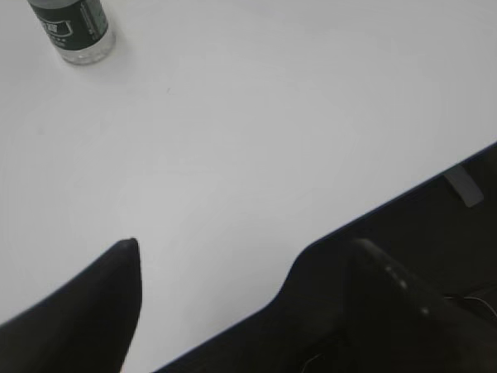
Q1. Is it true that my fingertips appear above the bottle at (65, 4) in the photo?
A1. No.

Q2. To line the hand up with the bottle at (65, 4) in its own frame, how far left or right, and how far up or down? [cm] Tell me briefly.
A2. Go 14.3 centimetres to the left and 7.4 centimetres up.

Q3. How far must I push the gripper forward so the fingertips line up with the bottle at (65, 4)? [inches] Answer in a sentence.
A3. Along the gripper's pointing direction, the bottle at (65, 4) lies ahead of the fingertips by 10.4 inches.

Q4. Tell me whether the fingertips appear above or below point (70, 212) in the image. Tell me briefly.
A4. The fingertips appear below point (70, 212) in the image.

